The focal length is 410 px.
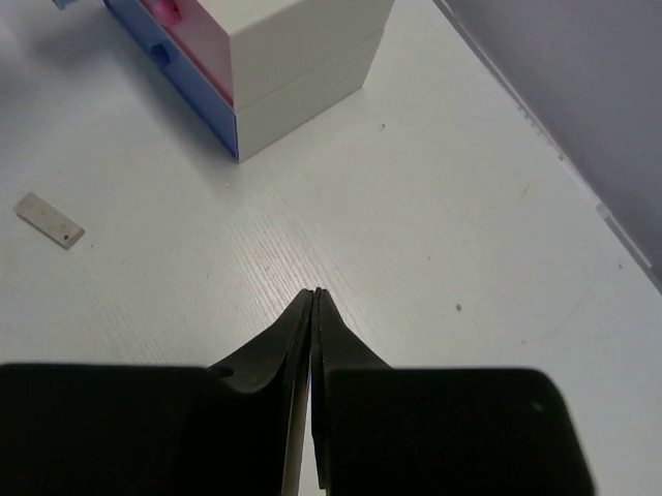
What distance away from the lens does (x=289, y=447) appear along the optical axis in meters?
0.07

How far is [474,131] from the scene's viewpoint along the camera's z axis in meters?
0.46

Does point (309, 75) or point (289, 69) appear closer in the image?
point (289, 69)

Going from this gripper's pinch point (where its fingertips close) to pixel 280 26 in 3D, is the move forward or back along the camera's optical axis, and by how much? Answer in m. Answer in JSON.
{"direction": "forward", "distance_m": 0.123}

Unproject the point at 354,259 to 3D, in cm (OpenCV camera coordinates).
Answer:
(2.2, 0.5, 38.9)

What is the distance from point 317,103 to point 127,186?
0.20 meters

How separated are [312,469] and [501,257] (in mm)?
396

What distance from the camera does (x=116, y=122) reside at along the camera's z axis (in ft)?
1.26

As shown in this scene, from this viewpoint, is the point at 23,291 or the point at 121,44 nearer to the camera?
the point at 23,291

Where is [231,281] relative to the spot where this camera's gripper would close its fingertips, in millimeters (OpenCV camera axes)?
(-83, 8, 212)

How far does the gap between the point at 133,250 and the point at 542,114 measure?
0.48 meters

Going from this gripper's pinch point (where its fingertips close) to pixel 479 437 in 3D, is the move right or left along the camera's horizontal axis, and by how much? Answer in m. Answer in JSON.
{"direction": "right", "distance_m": 0.018}

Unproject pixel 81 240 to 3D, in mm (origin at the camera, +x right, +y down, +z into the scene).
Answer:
(-217, -12, 348)

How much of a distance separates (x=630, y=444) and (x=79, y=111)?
2.030ft

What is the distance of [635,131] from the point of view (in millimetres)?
416

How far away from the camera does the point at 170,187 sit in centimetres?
37.6

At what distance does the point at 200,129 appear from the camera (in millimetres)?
399

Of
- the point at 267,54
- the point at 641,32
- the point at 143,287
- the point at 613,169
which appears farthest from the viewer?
the point at 613,169

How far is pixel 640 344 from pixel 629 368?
0.03m

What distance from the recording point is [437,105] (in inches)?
18.21

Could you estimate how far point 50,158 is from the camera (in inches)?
14.31

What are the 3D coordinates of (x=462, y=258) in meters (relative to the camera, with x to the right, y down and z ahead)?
(0.134, 0.005, 0.411)

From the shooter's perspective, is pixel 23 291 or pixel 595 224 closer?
pixel 23 291

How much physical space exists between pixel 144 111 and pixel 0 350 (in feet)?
0.80

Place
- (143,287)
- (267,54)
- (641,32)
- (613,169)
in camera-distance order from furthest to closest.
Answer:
(613,169), (641,32), (143,287), (267,54)

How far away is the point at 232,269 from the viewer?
0.36m

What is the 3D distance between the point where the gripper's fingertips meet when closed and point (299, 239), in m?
0.24
